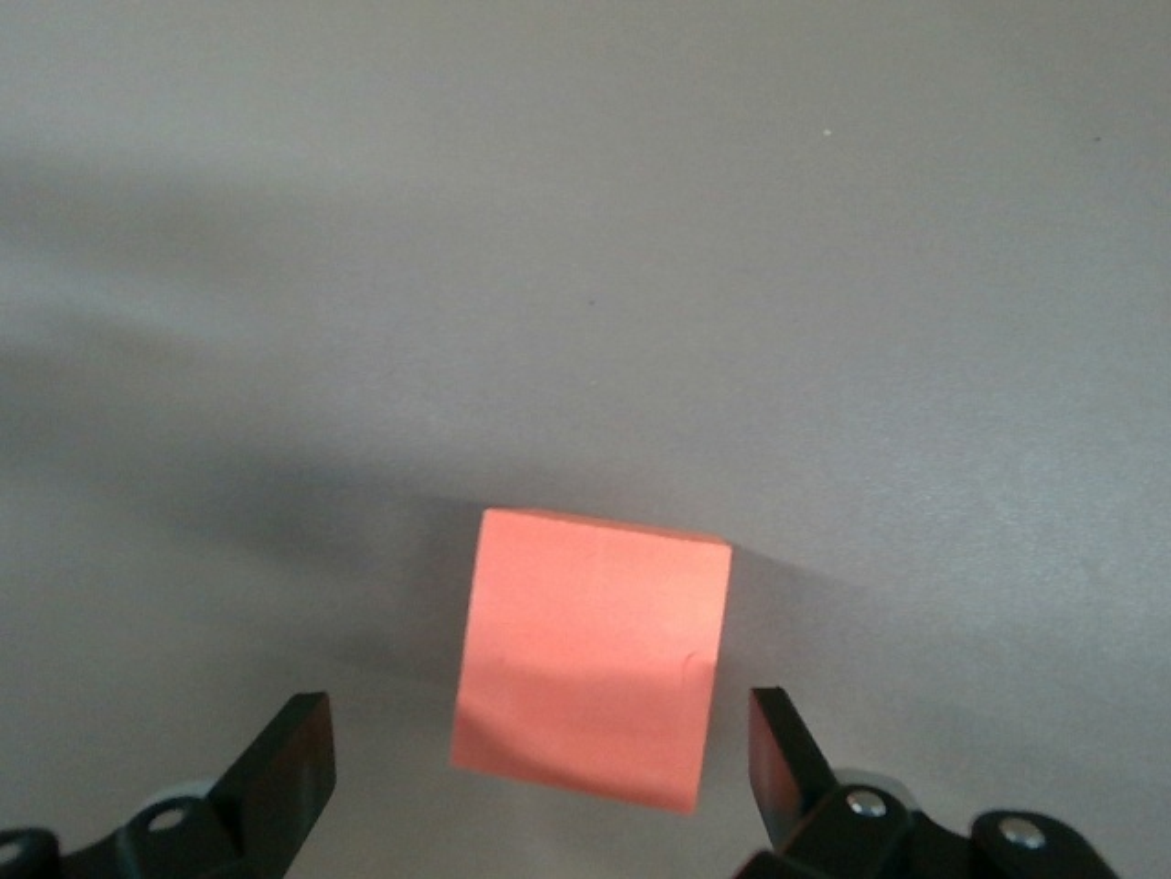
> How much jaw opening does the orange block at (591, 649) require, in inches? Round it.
2 in
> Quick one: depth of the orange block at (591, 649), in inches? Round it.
6 in
